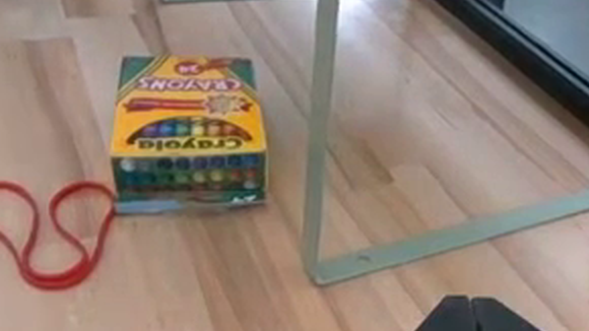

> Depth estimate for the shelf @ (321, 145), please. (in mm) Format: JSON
{"estimate_mm": 261}
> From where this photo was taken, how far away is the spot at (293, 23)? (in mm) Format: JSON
{"estimate_mm": 525}
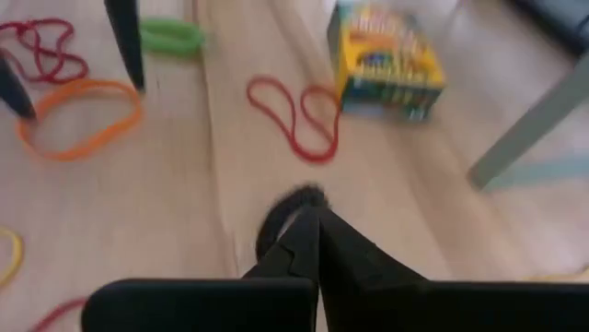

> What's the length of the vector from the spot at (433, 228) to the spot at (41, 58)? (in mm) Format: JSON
{"estimate_mm": 271}
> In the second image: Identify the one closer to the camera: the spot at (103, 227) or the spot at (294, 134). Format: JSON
{"estimate": "spot at (103, 227)"}
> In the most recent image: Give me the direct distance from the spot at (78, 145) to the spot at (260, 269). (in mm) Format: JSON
{"estimate_mm": 155}
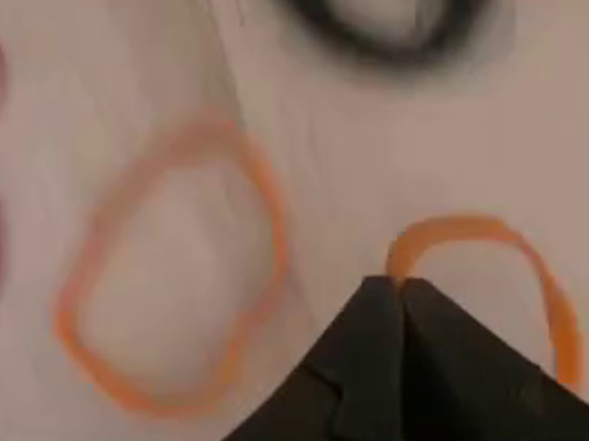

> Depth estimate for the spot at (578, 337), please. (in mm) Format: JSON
{"estimate_mm": 169}
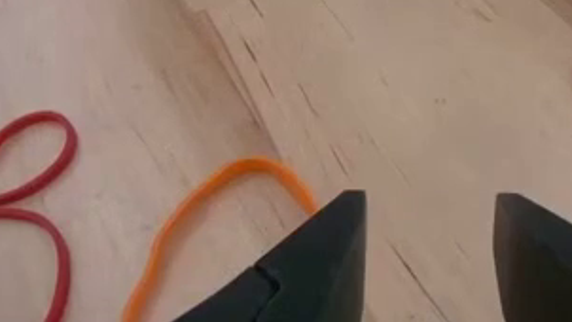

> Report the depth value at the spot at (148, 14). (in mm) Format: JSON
{"estimate_mm": 224}
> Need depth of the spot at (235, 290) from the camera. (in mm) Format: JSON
{"estimate_mm": 71}
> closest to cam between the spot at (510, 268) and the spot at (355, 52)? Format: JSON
{"estimate": "spot at (510, 268)"}
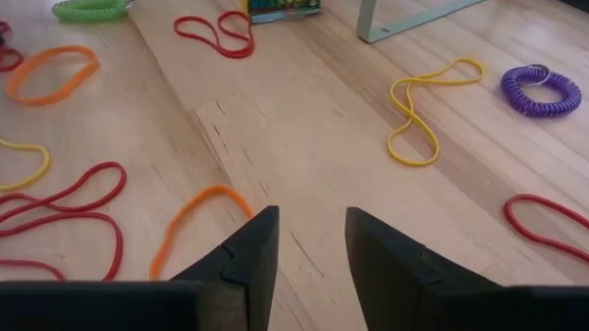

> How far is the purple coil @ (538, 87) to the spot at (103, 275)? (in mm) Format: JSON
{"estimate_mm": 310}
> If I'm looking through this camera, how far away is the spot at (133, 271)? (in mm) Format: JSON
{"estimate_mm": 149}
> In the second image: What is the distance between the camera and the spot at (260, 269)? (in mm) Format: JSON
{"estimate_mm": 62}
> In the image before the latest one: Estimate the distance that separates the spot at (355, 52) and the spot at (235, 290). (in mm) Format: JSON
{"estimate_mm": 145}
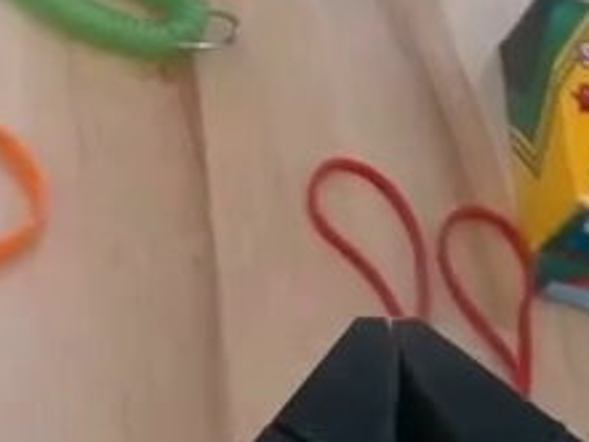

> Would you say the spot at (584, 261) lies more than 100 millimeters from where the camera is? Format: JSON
{"estimate": true}
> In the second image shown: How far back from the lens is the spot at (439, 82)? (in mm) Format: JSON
{"estimate_mm": 207}
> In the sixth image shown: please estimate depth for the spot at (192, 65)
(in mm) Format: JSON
{"estimate_mm": 244}
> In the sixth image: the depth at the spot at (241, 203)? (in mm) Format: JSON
{"estimate_mm": 219}
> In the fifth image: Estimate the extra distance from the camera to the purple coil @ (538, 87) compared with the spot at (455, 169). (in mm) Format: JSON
{"estimate_mm": 48}
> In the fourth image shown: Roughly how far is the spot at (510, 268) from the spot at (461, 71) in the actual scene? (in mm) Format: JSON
{"estimate_mm": 113}
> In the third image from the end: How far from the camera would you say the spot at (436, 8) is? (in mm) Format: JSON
{"estimate_mm": 211}
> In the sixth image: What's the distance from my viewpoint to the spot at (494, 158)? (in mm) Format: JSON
{"estimate_mm": 264}
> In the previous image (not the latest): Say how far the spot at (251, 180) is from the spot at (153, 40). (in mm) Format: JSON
{"estimate_mm": 170}
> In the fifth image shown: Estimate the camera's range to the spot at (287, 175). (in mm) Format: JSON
{"estimate_mm": 186}
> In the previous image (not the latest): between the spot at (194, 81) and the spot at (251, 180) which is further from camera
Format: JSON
{"estimate": "spot at (194, 81)"}
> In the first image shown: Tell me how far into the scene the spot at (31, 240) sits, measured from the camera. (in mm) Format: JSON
{"estimate_mm": 317}
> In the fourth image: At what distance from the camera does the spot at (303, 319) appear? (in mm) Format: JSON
{"estimate_mm": 64}
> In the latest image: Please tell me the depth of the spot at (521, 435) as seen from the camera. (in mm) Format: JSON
{"estimate_mm": 73}
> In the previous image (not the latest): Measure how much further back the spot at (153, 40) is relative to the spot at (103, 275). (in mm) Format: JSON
{"estimate_mm": 118}
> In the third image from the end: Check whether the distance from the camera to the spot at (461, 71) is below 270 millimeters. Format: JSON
{"estimate": true}
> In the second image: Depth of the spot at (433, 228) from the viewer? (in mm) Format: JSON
{"estimate_mm": 169}
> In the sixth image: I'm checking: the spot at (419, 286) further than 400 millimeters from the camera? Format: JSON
{"estimate": false}
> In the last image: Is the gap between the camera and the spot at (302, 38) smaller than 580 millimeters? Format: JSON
{"estimate": true}
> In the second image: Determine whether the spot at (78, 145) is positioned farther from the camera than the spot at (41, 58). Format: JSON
{"estimate": false}
